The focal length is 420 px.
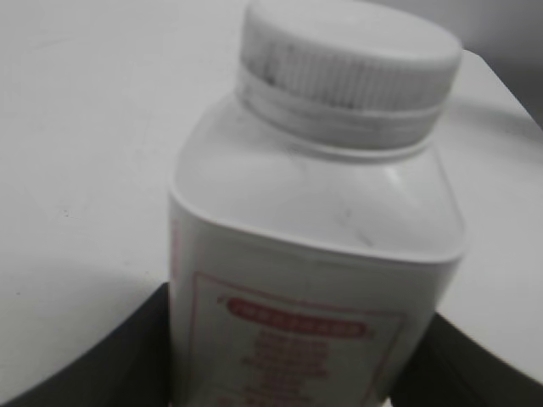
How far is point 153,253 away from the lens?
0.588 ft

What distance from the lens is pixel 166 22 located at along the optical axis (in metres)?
0.42

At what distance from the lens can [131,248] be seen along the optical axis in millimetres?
179

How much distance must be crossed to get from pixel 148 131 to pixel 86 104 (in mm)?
47

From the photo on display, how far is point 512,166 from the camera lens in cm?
31.7

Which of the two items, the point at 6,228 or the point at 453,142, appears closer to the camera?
the point at 6,228

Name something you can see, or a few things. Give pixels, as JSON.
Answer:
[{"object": "cap", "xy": [348, 64]}, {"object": "bottle", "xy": [314, 280]}]

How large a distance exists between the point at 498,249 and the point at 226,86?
0.721 feet

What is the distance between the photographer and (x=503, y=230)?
0.25 m

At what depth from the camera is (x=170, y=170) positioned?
225mm

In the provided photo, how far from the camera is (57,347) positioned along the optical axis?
0.456 feet

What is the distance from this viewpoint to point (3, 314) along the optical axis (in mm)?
145

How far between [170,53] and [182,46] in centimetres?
2.4

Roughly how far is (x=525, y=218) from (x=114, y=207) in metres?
0.24

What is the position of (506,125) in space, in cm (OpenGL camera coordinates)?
(21.3, 5.9, -38.2)

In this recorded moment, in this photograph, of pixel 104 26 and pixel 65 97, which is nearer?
pixel 65 97

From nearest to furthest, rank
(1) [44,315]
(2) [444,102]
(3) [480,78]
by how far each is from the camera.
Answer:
(1) [44,315]
(2) [444,102]
(3) [480,78]

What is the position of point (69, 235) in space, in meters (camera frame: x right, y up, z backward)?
(-0.086, -0.019, -0.179)
